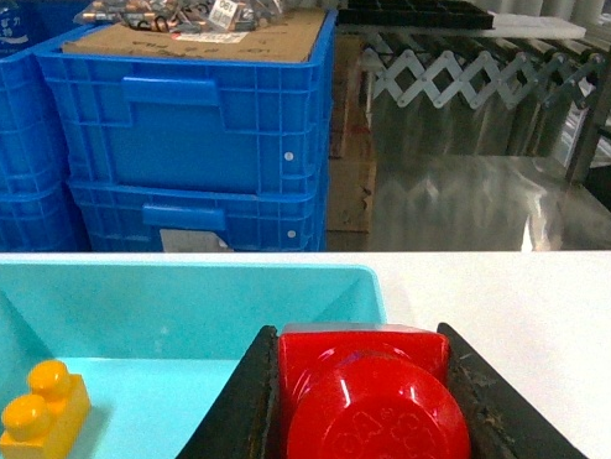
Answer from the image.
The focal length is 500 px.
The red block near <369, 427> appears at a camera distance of 6.8 cm.
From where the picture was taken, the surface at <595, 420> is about 40.3 cm away.
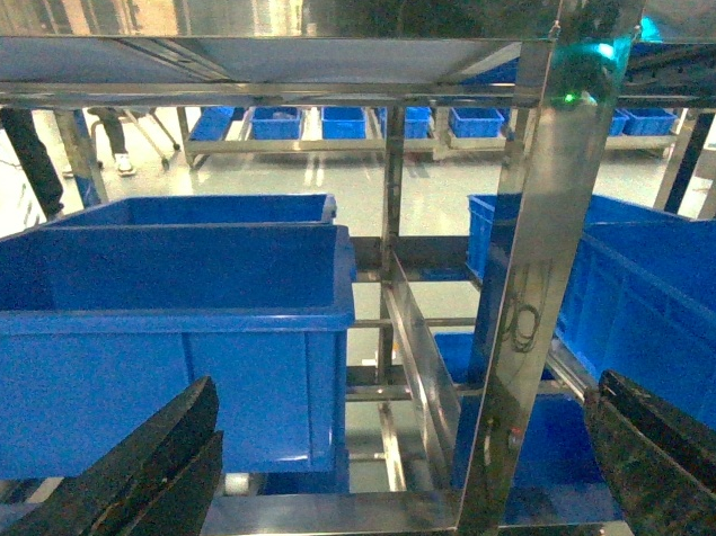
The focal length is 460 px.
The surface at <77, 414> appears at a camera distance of 40.4 cm.
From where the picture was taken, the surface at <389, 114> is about 92.0 cm away.
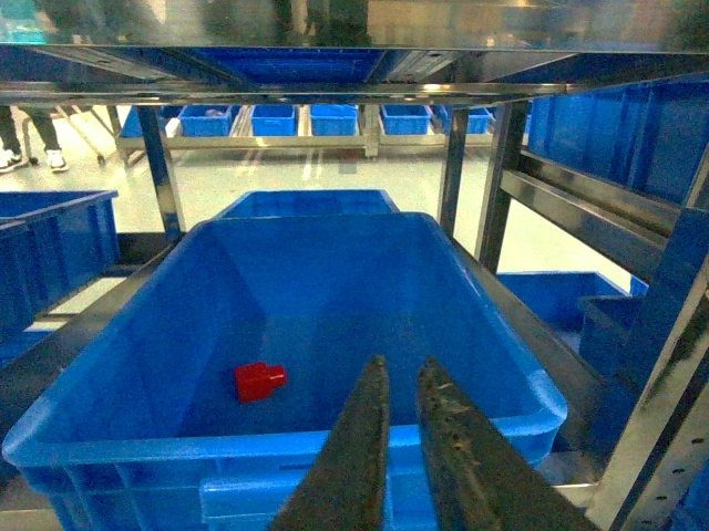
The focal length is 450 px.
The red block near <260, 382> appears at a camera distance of 51.9 cm.
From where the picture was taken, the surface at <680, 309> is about 32.6 cm away.
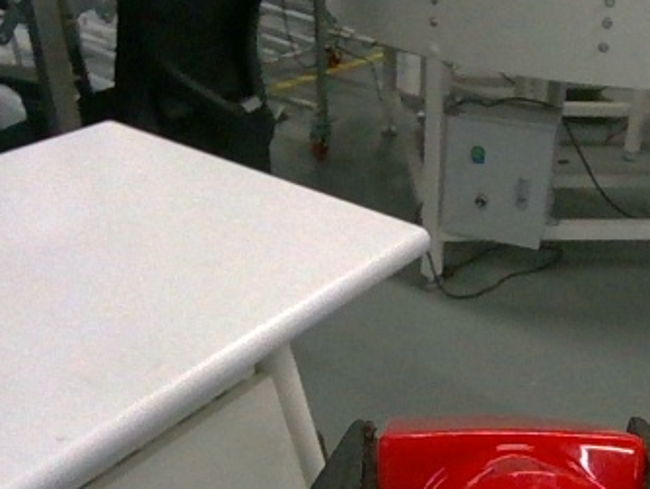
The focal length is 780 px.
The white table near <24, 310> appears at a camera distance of 63.3 cm.
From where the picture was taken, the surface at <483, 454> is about 8.6 cm away.
